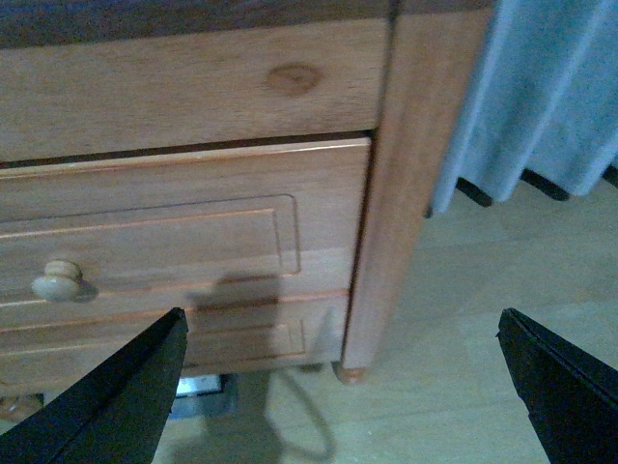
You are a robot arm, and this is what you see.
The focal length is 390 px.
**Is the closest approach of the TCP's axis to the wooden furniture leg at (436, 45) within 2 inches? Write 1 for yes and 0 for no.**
0

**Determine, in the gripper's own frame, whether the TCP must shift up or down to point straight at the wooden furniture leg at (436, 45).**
up

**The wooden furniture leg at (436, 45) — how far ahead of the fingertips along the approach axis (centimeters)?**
approx. 10.0 centimeters

